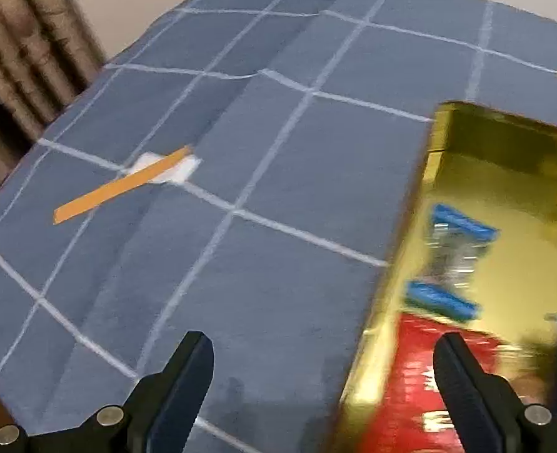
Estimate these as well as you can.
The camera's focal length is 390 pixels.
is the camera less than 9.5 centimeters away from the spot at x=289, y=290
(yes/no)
no
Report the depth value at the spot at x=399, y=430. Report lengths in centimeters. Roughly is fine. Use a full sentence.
The spot at x=399, y=430 sits 15 centimeters from the camera.
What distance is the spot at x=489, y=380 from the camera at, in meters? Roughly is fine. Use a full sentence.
The spot at x=489, y=380 is at a depth of 0.08 meters.
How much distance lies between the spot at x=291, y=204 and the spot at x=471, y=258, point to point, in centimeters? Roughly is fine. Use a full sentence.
The distance of the spot at x=291, y=204 from the spot at x=471, y=258 is about 12 centimeters.
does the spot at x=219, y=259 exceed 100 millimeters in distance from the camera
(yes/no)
yes
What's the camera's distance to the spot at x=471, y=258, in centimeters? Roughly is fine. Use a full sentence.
Looking through the camera, the spot at x=471, y=258 is about 18 centimeters away.
